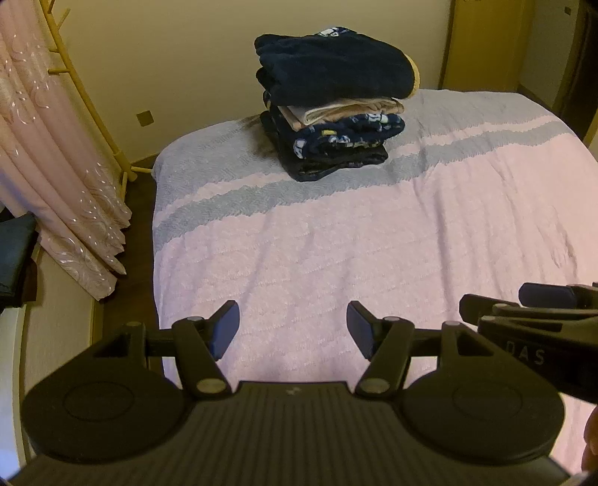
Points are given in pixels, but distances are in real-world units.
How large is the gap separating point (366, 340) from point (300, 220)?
382mm

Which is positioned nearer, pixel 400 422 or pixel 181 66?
pixel 400 422

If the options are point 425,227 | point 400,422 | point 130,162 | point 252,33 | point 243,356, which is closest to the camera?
point 400,422

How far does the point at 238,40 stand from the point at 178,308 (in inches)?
51.16

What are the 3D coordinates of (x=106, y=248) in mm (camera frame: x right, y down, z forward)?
(-769, 7, 927)

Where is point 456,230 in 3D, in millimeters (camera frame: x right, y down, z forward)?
(303, -31, 462)

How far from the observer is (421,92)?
0.683 meters

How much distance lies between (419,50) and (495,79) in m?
0.676

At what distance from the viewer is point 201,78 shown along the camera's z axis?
118.3cm

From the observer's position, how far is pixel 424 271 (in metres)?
0.428

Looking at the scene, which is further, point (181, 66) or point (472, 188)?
point (181, 66)

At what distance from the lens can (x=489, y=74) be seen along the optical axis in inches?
51.19

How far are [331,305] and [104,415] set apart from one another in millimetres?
372

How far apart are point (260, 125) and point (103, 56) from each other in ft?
3.553

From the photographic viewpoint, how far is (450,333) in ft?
0.271

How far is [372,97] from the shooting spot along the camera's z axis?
447mm

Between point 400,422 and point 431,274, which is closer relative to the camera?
point 400,422

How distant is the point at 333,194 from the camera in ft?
1.672

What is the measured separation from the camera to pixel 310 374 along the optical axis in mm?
347

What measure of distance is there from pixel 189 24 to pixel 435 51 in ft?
4.725

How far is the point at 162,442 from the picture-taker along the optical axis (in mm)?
40

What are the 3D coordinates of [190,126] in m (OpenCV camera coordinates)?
(-0.609, -0.687, 1.404)

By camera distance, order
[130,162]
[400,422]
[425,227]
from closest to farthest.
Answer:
[400,422]
[425,227]
[130,162]
